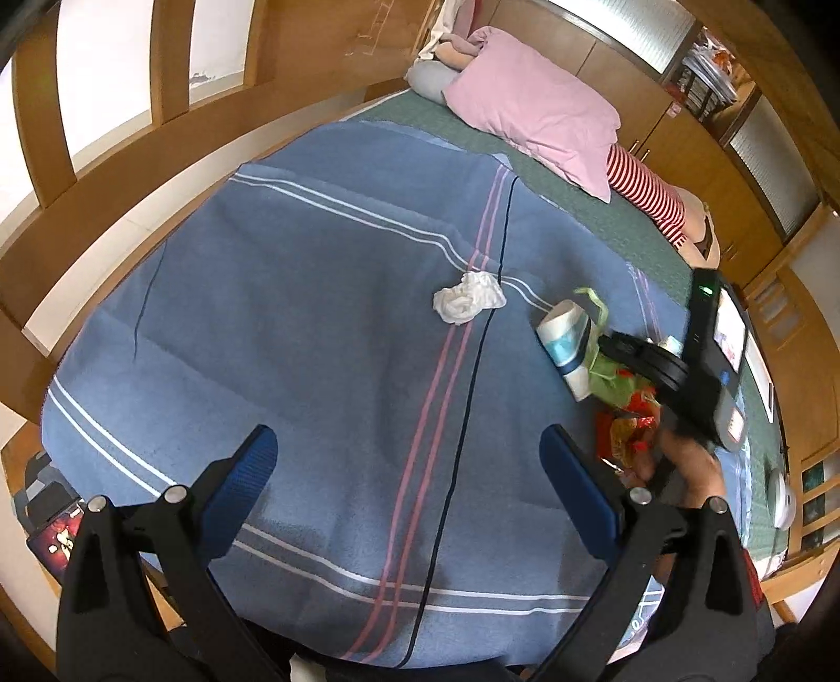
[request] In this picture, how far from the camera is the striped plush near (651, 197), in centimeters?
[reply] 75.2 centimeters
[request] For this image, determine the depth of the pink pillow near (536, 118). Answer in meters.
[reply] 0.591 meters
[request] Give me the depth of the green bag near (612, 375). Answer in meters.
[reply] 0.261 meters
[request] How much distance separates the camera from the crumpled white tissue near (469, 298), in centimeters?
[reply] 26.8 centimeters
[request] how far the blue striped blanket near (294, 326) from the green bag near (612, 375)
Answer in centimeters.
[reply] 28.7 centimeters
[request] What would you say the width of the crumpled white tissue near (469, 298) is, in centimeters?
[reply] 3.4 centimeters
